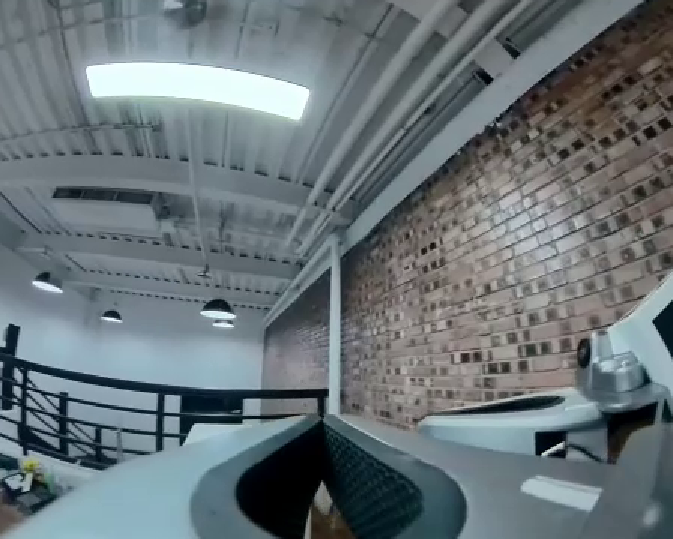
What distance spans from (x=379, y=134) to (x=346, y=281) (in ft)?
4.57

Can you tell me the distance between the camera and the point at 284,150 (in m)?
1.99

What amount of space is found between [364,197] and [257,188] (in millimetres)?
1152

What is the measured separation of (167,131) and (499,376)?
9.372 ft

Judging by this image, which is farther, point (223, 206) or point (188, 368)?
point (188, 368)

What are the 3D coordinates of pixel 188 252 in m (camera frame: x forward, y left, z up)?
(3.368, 2.435, 0.340)

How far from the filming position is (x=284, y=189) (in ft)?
7.39

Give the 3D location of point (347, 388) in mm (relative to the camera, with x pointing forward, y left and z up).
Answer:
(1871, -111, -1070)

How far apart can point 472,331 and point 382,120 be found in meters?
1.69

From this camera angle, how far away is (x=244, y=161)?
6.760ft

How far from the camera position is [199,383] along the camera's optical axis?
479.3 cm

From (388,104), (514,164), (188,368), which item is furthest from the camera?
(188,368)

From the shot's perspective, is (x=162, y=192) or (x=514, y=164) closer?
(x=514, y=164)

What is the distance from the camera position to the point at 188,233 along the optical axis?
120.29 inches

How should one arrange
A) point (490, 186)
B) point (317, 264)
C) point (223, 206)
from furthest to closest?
point (317, 264)
point (223, 206)
point (490, 186)

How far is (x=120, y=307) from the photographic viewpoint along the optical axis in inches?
179.12

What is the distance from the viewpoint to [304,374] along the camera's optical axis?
2.99 meters

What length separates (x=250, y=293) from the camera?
5.29 m

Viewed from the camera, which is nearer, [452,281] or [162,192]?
[452,281]

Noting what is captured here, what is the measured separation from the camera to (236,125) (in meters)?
1.71

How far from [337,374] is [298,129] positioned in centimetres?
213.4

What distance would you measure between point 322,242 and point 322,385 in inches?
72.38

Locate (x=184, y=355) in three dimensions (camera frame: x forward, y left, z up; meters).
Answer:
(4.891, 3.980, -2.124)
